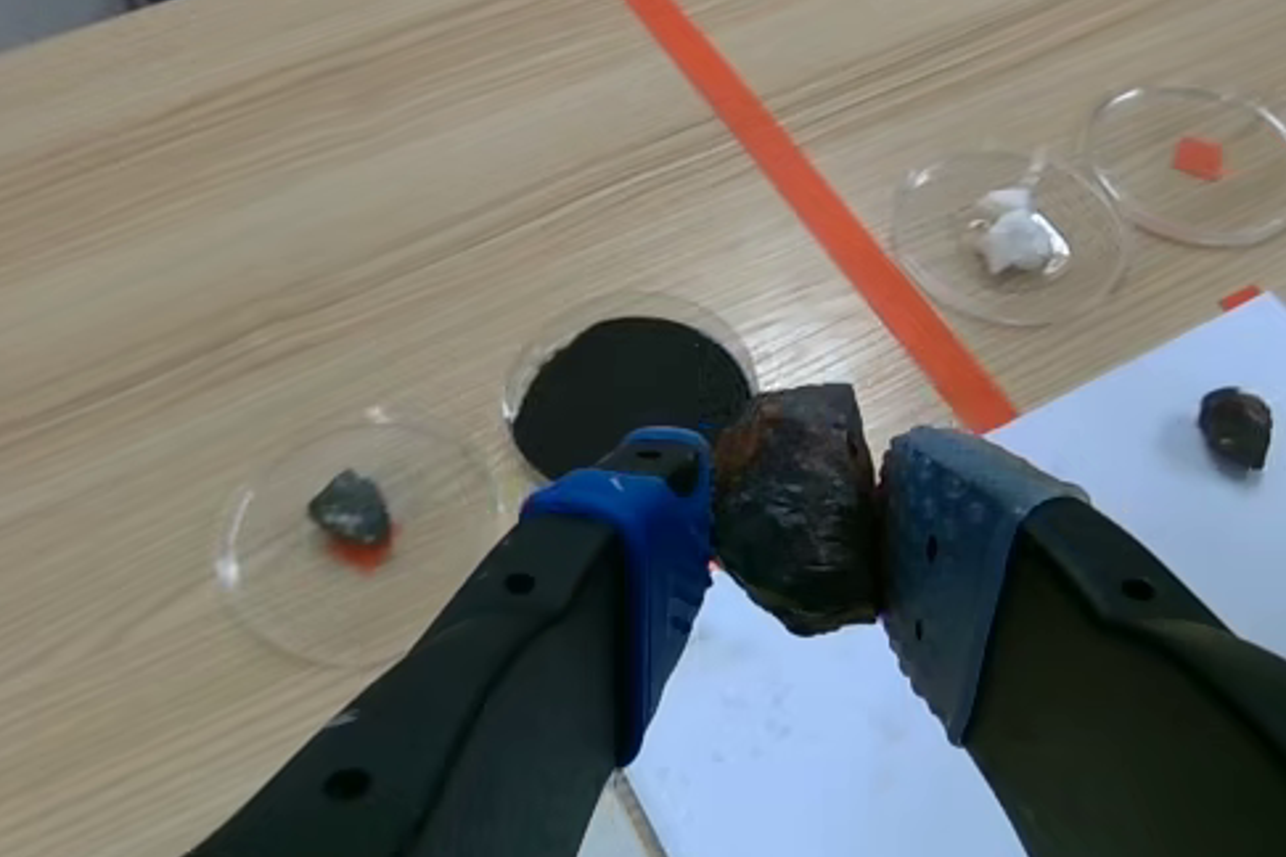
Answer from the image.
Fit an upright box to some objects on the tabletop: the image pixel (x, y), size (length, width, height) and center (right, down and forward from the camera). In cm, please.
clear petri dish: [1004, 236]; [8.8, 8.6, 1.6]; [14.4, -8.2, 40.2] cm

